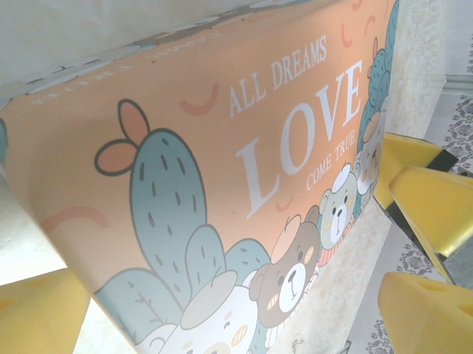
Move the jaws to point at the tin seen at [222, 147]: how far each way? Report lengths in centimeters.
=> 0.3 centimetres to the left and 4.5 centimetres up, roughly.
